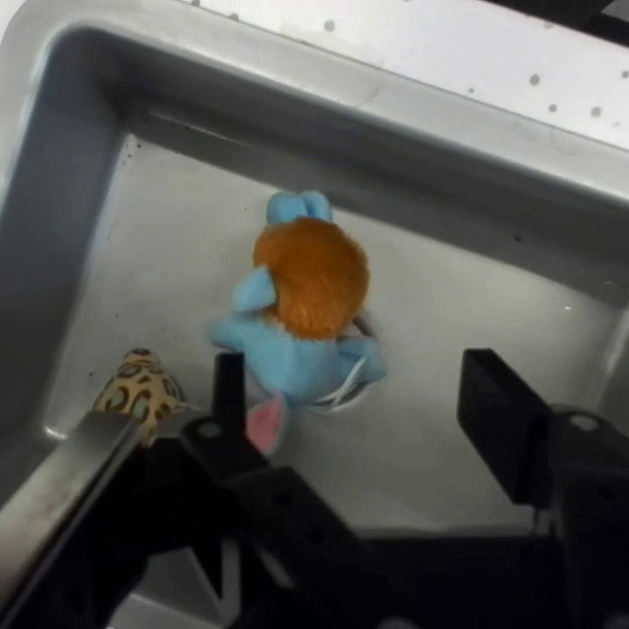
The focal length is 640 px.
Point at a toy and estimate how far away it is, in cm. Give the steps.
Pixel: (299, 298)
Endpoints: (217, 345), (367, 286)
Size in pixels = sqrt((367 - 217)^2 + (345 - 286)^2) = 161 px
True size: about 5.9 cm
Distance = focal length * true size / size in pixels = 640 * 5.9 / 161 = 23.5 cm
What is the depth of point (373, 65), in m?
0.181
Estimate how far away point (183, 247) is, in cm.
26.2
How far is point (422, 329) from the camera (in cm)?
25.4
